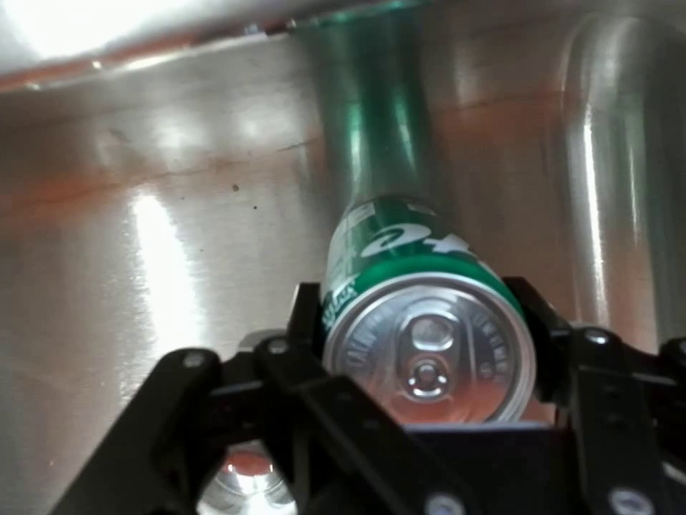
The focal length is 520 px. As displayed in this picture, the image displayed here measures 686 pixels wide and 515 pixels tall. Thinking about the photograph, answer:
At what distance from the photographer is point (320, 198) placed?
222mm

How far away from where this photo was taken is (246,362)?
0.12m

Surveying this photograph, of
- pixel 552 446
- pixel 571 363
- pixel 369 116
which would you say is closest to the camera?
pixel 552 446

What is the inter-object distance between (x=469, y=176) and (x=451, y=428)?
0.14m

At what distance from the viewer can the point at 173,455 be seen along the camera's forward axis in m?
0.09

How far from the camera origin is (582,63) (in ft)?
0.65

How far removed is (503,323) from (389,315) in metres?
0.03

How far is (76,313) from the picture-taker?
0.785 ft

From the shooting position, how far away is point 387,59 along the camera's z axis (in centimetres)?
20.2

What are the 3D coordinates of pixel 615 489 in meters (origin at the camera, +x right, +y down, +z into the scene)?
(0.037, 0.032, 0.074)

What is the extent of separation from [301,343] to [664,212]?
0.15 m

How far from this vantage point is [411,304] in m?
0.13

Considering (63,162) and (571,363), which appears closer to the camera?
(571,363)

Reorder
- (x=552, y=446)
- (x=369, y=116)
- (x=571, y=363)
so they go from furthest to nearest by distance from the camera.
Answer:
(x=369, y=116) > (x=571, y=363) > (x=552, y=446)

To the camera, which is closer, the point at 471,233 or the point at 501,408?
the point at 501,408

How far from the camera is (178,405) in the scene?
9.9 cm

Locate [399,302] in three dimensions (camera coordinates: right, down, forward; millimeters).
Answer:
(14, 11, 133)

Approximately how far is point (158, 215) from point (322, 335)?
0.12 metres

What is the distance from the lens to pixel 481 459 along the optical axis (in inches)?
3.58

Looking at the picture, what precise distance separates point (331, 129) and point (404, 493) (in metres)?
0.17

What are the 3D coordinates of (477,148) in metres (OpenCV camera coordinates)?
(0.054, -0.044, 0.215)

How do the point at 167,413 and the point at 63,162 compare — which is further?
the point at 63,162

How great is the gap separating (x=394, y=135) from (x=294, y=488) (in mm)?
147
